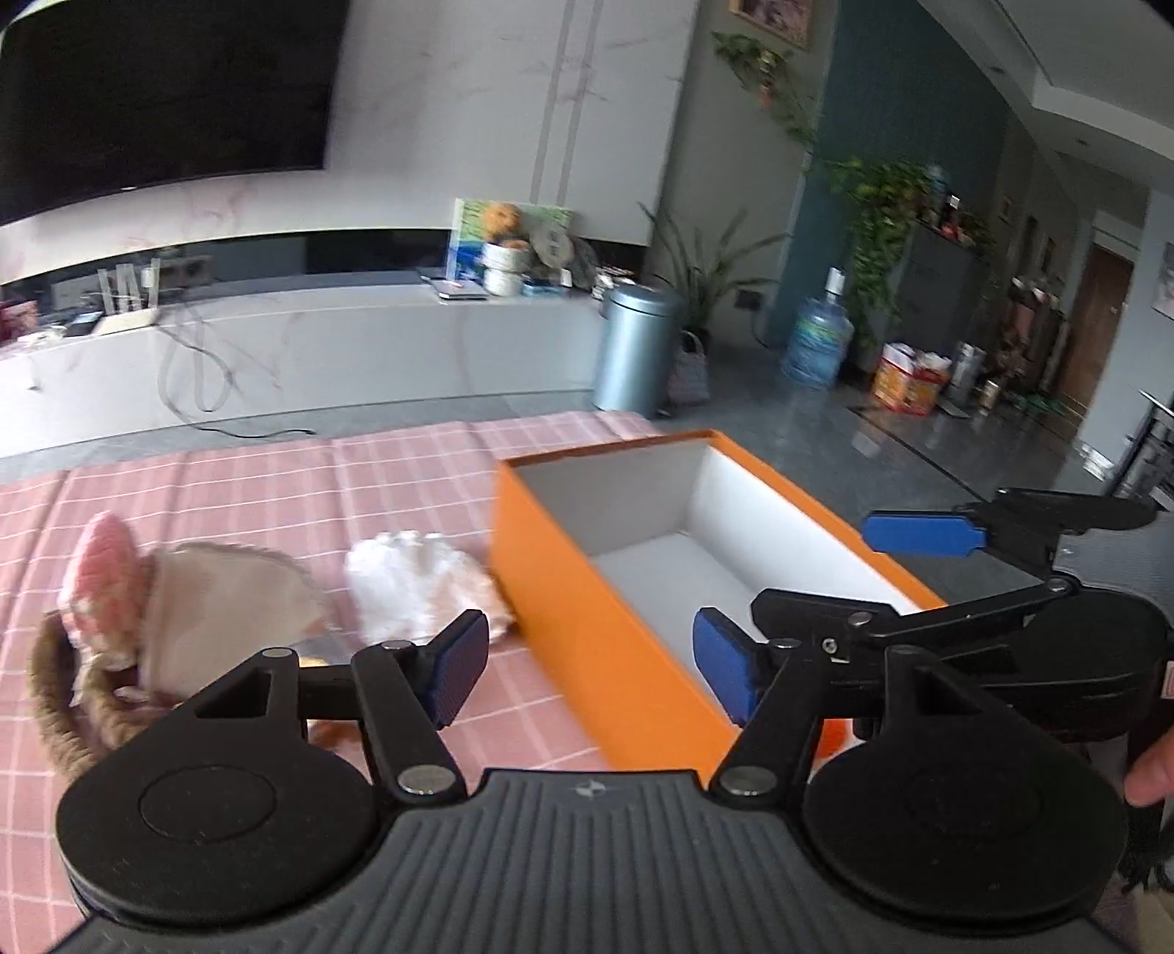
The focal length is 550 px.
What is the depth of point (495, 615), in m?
0.368
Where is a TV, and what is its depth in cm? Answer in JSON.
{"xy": [230, 111], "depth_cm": 94.8}
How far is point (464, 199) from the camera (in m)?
1.521
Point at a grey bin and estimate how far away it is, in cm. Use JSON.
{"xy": [642, 316], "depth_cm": 154.7}
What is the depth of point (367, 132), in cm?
125.7
